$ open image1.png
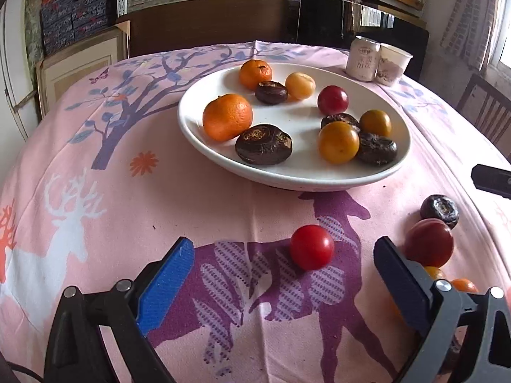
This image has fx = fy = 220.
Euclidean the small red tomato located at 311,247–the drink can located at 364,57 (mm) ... 401
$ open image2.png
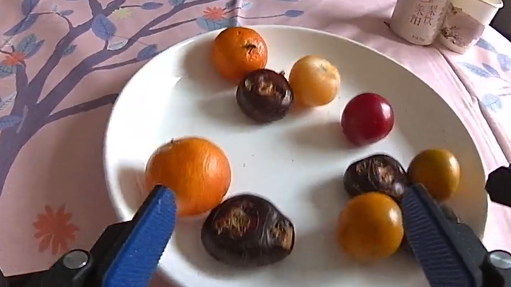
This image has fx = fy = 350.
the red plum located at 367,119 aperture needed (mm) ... 40
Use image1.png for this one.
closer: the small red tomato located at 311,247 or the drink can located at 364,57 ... small red tomato
